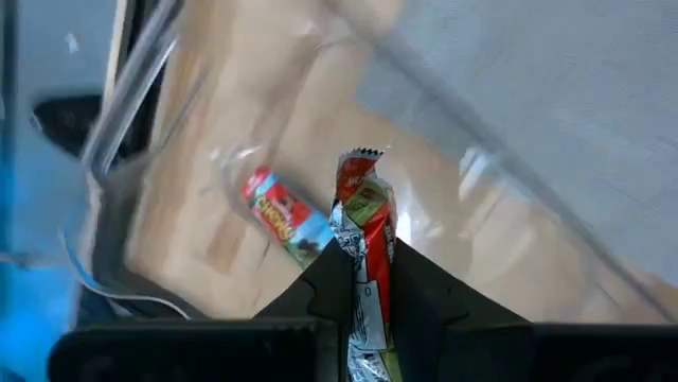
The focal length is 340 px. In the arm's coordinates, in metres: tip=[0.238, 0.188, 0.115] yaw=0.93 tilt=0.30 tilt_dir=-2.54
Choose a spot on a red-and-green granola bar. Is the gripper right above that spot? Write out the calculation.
Red-and-green granola bar: at (366, 227)
Where the gripper would land: (373, 254)
Offset right in the image ≈ 0.003 m
Offset up in the image ≈ 0.018 m
Image right, in the arm's axes = (cos(yaw), sin(yaw)) = (cos(0.93), sin(0.93)) = (0.598, 0.802)
Image up, in the arm's axes = (-sin(yaw), cos(yaw)) = (-0.802, 0.598)
Move = offset right × image right + offset up × image up = 0.003 × (0.598, 0.802) + 0.018 × (-0.802, 0.598) = (-0.013, 0.013) m
New position = tip + move = (0.238, 0.188) + (-0.013, 0.013) = (0.225, 0.201) m
Length of the move = √((-0.013)² + 0.013²) = 0.018 m
Lined up (within 0.02 m)? 0.018 < 0.02, so yes
